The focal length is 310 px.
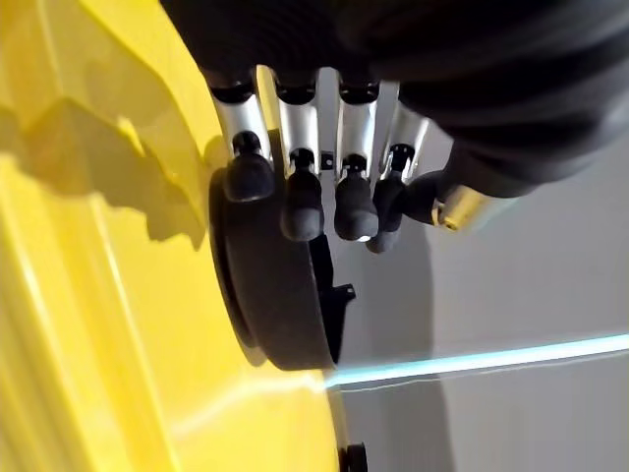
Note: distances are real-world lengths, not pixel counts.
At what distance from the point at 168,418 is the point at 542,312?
78.3cm

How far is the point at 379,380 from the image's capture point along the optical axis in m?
0.738

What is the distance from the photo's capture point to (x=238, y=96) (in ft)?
0.358

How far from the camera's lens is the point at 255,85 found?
112mm

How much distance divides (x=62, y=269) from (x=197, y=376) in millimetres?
70

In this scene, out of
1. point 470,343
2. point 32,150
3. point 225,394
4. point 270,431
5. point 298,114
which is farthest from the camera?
point 470,343

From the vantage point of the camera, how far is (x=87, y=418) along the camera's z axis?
0.077 meters

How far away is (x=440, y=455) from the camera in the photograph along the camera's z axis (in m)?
0.730

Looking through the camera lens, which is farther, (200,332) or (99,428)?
(200,332)

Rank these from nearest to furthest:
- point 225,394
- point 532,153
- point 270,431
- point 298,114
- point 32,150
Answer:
1. point 532,153
2. point 32,150
3. point 298,114
4. point 225,394
5. point 270,431

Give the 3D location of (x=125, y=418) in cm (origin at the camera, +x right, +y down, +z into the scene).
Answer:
(-5.6, 4.7, 8.8)

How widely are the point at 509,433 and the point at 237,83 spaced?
0.885 meters

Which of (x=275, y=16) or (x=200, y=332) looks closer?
(x=275, y=16)

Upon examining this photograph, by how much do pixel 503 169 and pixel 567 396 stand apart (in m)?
0.861

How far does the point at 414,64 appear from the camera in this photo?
0.163 feet

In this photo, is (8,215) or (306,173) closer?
(8,215)

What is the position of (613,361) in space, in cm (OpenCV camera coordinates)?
(62.8, 23.2, 66.8)

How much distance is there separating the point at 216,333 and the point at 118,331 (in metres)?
0.063

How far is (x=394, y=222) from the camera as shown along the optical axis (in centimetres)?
12.4

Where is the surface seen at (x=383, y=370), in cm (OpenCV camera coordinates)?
(14.5, 27.7, 73.6)

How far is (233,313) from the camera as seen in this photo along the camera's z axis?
176mm

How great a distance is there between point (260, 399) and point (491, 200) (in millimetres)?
175

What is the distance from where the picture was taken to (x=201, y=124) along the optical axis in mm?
177
